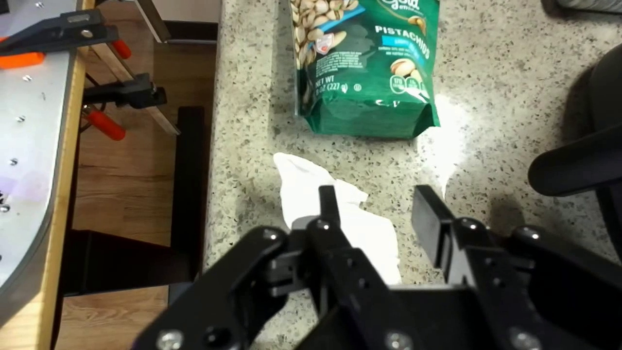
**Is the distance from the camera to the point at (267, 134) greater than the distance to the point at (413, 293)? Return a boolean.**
True

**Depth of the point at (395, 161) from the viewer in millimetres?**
293

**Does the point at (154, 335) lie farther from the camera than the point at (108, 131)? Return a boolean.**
False

